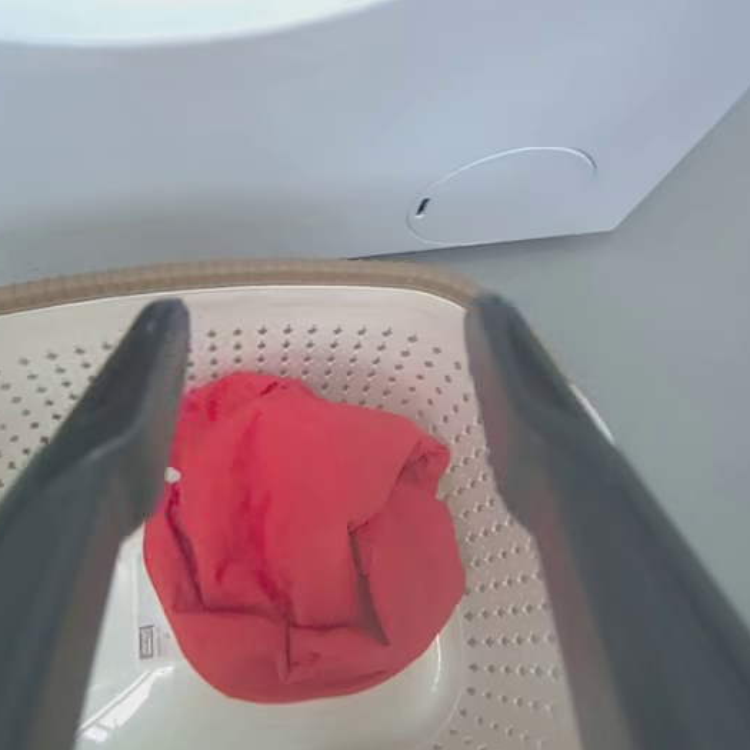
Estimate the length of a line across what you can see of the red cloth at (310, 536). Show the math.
Real size ≈ 14.4 cm
Opposite edges: (261, 702), (350, 405)
Size in the image = sqrt((350 - 261)^2 + (702 - 405)^2) = 310 px
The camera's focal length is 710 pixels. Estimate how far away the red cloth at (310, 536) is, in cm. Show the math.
Distance from the camera = focal length * real size / size in the image = 710 * 14.4 / 310 = 33.0 cm
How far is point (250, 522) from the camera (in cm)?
33.4
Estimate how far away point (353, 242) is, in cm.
44.0
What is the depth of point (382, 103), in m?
0.325
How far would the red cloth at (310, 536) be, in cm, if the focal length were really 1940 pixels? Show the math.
Distance from the camera = focal length * real size / size in the image = 1940 * 14.4 / 310 = 90.1 cm
